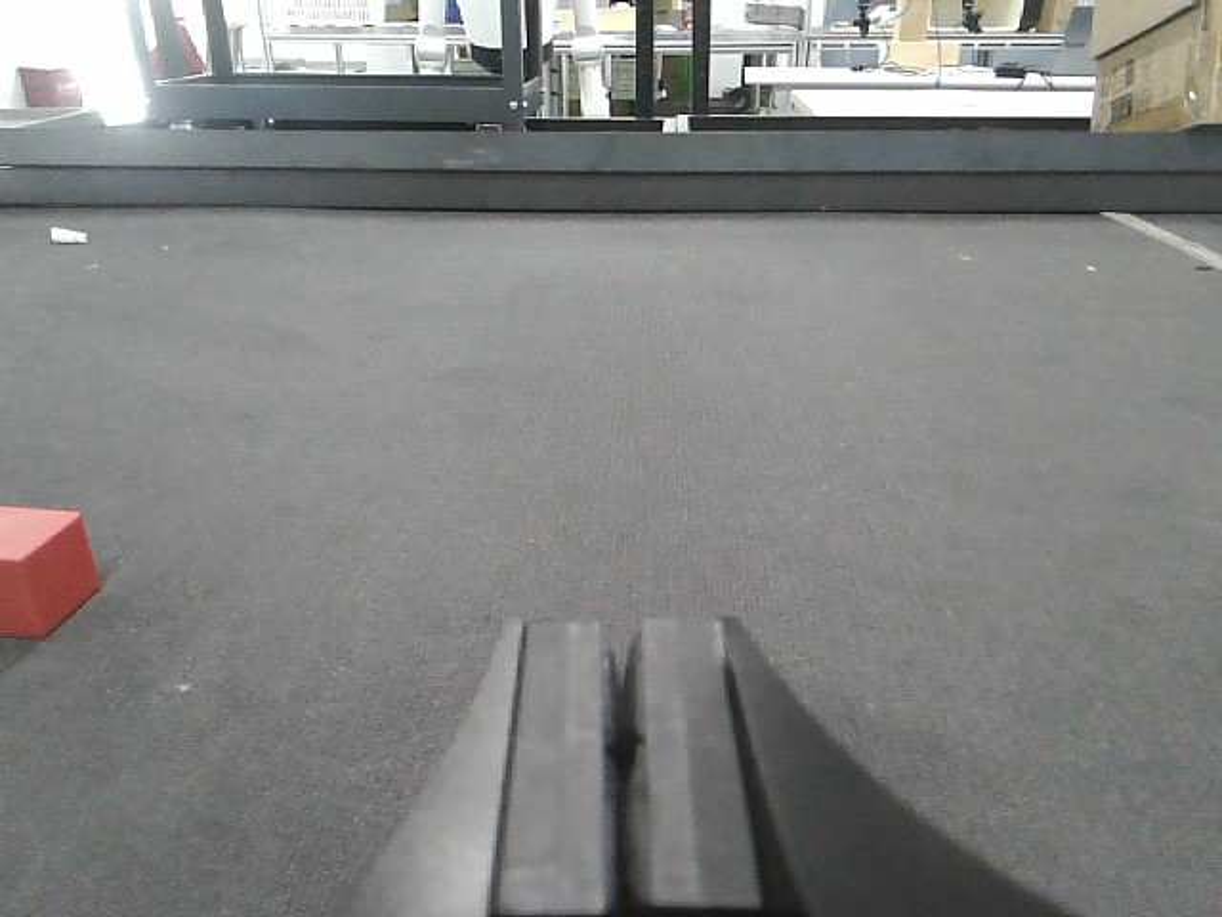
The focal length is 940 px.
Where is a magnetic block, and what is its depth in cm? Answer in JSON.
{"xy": [39, 566], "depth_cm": 34.5}
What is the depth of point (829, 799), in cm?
8.1
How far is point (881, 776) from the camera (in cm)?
28.9
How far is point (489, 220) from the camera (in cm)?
95.8
